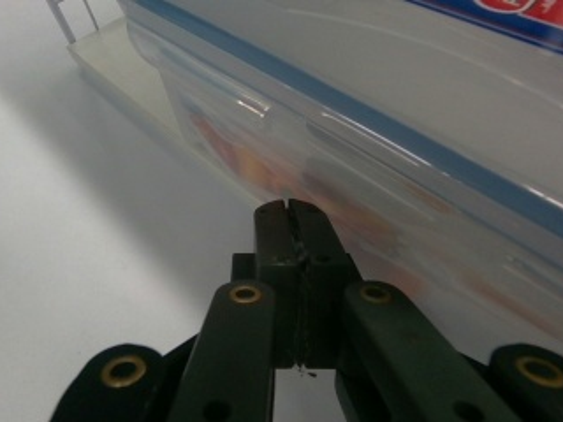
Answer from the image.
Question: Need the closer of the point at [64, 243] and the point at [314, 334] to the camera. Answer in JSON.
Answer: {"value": "point at [314, 334]"}

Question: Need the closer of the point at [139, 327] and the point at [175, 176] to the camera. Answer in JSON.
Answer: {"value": "point at [139, 327]"}

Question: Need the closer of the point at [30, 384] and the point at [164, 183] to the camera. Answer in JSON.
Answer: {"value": "point at [30, 384]"}

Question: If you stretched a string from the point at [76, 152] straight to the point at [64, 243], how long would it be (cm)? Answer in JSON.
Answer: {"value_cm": 5.1}

